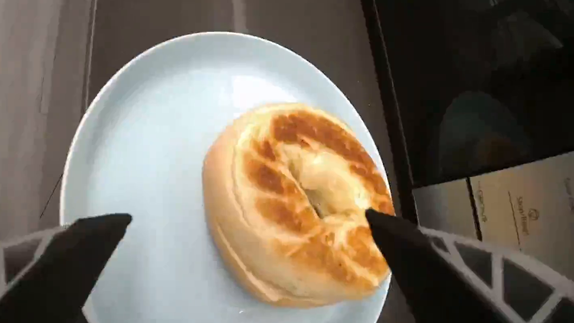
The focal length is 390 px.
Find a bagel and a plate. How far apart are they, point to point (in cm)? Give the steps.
Bagel: at (290, 182), depth ≈ 17.6 cm
Plate: at (168, 310), depth ≈ 16.5 cm
Gap across the image ≈ 7.7 cm
Depth gap = 17.6 − 16.5 = 1.1 cm
Total distance = √(gap across the image² + depth gap²) = √(7.7² + 1.1²) = 7.8 cm
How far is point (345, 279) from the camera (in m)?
0.172
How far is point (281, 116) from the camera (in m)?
0.189
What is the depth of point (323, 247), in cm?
17.1
